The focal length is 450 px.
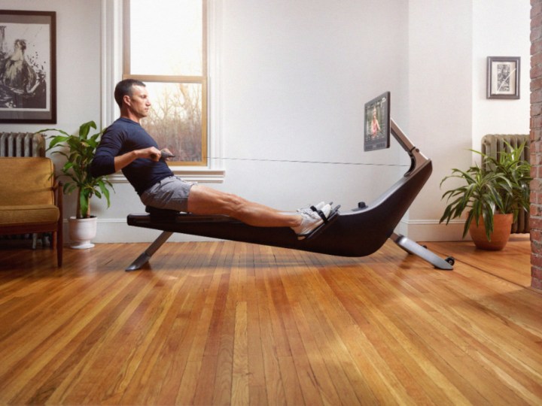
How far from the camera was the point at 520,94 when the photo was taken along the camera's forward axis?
14.2ft

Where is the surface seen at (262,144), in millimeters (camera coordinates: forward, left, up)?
(4223, 80, 541)

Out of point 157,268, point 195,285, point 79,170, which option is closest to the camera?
point 195,285

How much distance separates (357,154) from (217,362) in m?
3.16

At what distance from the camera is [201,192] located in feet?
8.86

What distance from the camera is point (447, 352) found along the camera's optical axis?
153 cm

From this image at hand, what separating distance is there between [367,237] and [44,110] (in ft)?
10.0

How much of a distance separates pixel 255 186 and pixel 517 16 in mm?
2981

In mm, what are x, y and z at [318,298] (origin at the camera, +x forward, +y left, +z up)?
(2252, -233, -471)

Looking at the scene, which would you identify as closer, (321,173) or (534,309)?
(534,309)

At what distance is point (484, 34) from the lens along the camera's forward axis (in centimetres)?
434

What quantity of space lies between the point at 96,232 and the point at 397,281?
2.76m

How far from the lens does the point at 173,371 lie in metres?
1.38

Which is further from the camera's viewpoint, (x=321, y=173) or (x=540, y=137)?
(x=321, y=173)

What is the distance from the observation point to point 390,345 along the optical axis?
1594 mm

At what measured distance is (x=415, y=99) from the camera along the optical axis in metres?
4.02

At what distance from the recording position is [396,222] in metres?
2.85

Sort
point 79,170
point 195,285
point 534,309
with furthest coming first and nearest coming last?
point 79,170 → point 195,285 → point 534,309

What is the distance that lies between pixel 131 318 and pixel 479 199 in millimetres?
2819

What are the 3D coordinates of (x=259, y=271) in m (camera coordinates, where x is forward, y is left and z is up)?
(2.93, 0.08, -0.44)

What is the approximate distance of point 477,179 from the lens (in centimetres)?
366

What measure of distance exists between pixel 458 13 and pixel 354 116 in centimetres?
125
